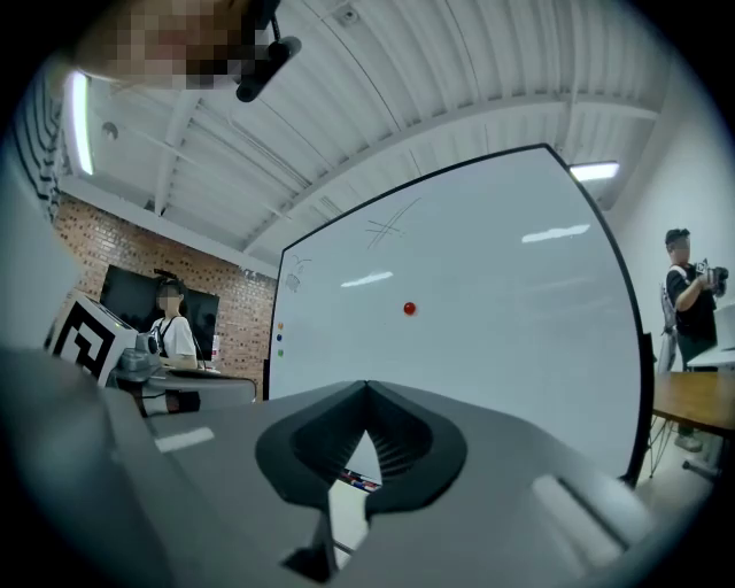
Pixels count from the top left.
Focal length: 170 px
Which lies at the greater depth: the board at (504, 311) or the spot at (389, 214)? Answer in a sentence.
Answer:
In this photo, of the board at (504, 311) and the spot at (389, 214), the more distant one is the spot at (389, 214).
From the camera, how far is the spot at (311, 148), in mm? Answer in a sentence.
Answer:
Looking through the camera, the spot at (311, 148) is about 1408 millimeters away.
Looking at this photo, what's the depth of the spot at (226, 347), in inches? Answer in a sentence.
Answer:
In camera coordinates, the spot at (226, 347) has a depth of 81.1 inches.
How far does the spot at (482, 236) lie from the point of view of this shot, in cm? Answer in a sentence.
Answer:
From the lens, the spot at (482, 236) is about 36.5 centimeters away.
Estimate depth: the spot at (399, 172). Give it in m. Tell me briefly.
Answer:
The spot at (399, 172) is at a depth of 1.733 meters.
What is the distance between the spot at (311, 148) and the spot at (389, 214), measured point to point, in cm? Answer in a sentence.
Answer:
A string stretched from the spot at (311, 148) to the spot at (389, 214) would measure 160.2 centimeters.
